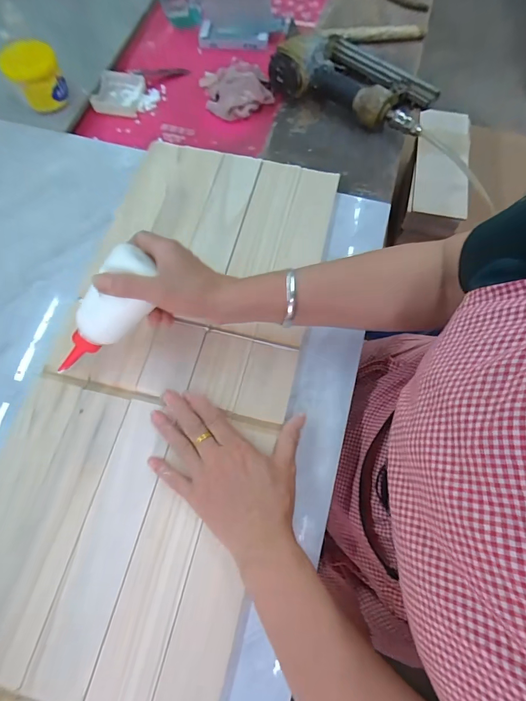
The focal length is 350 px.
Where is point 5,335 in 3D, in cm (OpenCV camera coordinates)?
(-31.1, -1.8, 41.9)

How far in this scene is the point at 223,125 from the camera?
0.566 metres

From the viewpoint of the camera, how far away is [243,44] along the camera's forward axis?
2.044 feet

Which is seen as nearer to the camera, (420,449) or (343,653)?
(420,449)

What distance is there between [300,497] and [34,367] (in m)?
0.336

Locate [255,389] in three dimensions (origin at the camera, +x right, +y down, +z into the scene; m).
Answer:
(-0.008, 0.045, 0.400)

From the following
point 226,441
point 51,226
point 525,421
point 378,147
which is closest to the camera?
point 525,421

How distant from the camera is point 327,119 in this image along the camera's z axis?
1.838 ft

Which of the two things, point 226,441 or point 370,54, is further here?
point 370,54

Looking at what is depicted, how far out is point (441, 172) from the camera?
675 millimetres

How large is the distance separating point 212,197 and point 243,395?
0.941 feet

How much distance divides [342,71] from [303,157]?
0.546ft

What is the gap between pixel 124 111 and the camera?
23.00 inches

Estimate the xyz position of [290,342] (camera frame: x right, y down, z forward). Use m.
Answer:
(0.033, -0.010, 0.418)

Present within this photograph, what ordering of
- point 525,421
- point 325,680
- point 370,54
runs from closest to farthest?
1. point 525,421
2. point 325,680
3. point 370,54

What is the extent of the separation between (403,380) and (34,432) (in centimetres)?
42.2

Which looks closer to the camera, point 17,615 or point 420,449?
point 420,449

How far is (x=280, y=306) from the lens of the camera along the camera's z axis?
347mm

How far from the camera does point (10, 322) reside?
0.428m

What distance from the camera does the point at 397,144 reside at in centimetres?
54.5

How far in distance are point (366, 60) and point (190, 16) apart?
1.125ft

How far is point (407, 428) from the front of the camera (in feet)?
0.722

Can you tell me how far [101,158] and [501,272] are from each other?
1.747 feet
